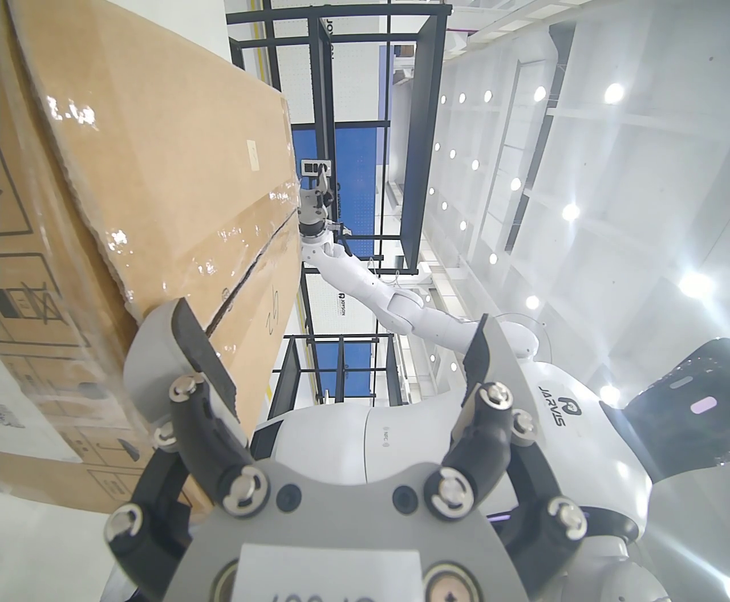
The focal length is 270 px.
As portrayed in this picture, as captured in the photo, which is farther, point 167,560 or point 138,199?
point 138,199

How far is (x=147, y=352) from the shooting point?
80 mm

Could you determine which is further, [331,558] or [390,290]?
[390,290]

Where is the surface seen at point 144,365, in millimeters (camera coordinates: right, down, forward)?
(-60, 17, 79)

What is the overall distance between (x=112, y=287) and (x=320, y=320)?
4049 mm

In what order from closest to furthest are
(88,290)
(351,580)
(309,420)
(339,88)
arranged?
(351,580)
(88,290)
(309,420)
(339,88)

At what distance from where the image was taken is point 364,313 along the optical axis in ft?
13.094

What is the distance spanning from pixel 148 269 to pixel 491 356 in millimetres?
124

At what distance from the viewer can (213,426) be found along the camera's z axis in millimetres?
69

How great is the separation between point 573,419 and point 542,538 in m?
0.462

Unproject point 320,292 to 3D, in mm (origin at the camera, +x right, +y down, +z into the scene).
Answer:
(-400, -186, 3824)

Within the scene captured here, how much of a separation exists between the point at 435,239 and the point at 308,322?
395.4 cm

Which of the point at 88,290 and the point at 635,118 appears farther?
the point at 635,118

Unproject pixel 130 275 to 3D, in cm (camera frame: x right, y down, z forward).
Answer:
(-6.7, -0.9, 8.2)

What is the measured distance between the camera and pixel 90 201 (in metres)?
0.068

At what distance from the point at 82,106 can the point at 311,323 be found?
407.3cm

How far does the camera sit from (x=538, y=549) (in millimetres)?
54

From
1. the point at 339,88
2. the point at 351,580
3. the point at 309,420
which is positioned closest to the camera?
the point at 351,580

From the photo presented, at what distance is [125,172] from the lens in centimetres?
7.9

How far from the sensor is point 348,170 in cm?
286.9

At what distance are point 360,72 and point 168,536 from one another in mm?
3174

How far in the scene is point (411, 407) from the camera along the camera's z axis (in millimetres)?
564

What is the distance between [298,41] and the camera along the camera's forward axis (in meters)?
0.955
